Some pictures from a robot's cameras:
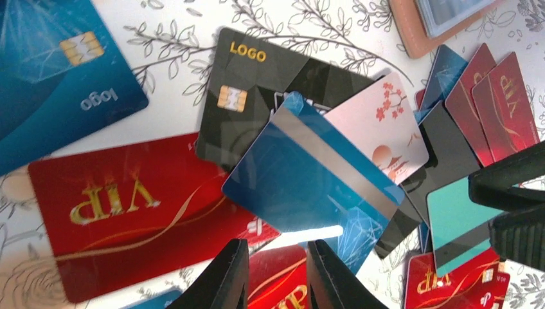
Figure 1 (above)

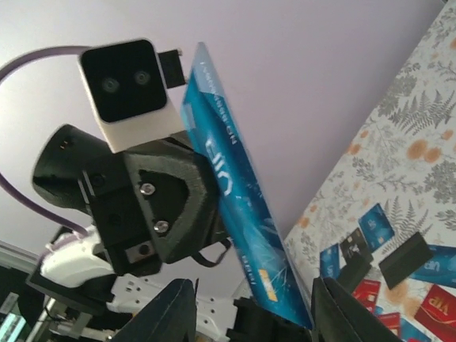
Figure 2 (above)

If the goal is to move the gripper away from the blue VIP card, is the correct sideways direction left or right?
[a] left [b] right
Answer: [a]
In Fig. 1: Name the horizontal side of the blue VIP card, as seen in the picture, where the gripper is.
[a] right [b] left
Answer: [b]
